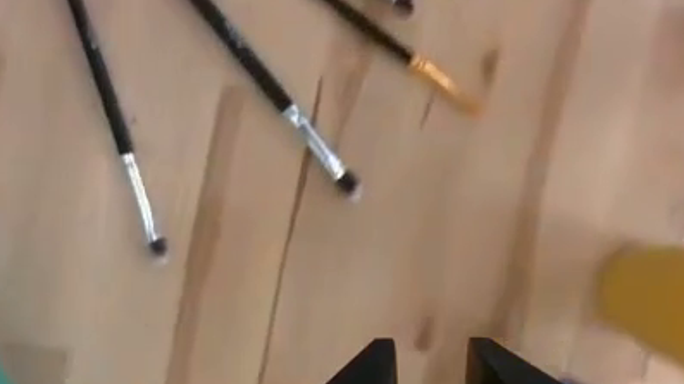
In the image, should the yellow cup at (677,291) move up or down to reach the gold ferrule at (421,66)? up
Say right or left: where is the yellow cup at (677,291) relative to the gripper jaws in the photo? right
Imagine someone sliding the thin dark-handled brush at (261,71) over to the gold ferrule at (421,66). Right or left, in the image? right
